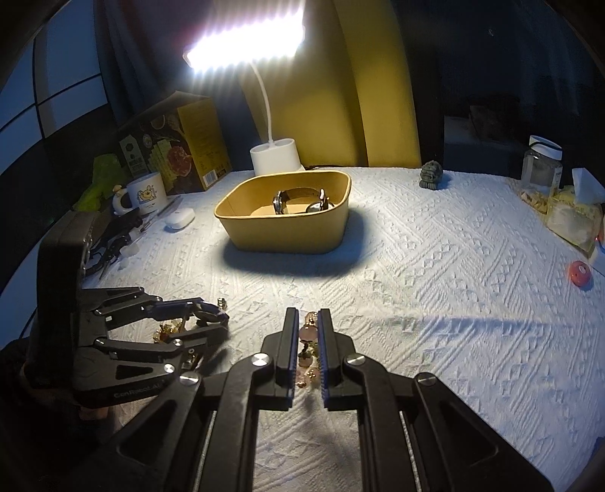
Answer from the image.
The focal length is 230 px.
A string stretched from the surface at (397, 142) to the surface at (449, 196) would measure 14.6 cm.
Ranking the surface at (449, 196) and the surface at (296, 448) by depth, the farther comes out as the surface at (449, 196).
Judging by eye, the surface at (481, 194) is 28.6 cm from the camera.
Of the surface at (120, 355) and the surface at (290, 290), the one sitting further away is the surface at (290, 290).
The picture puts the surface at (397, 142) at a depth of 37.1 cm.
